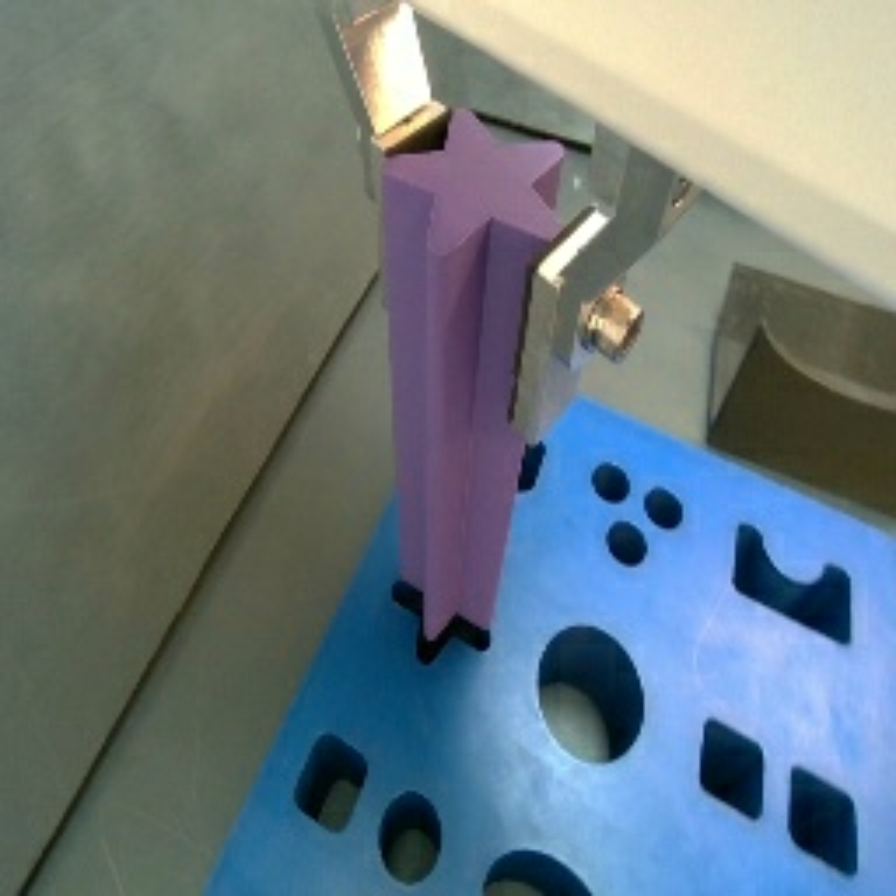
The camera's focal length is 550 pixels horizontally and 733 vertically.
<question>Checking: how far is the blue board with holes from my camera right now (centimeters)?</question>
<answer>About 22.6 centimeters</answer>
